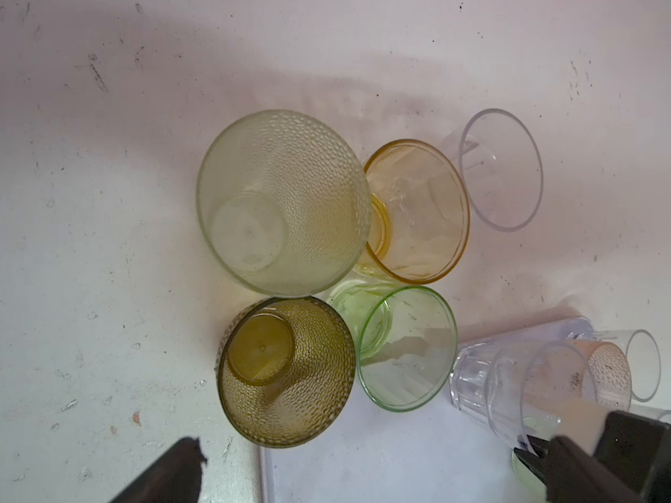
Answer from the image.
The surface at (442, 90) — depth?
35.0 cm
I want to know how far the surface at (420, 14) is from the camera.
34.7 cm
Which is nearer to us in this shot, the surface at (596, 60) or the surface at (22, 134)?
the surface at (22, 134)
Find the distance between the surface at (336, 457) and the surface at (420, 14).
37.2 cm
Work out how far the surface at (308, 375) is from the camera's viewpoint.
25.0 cm
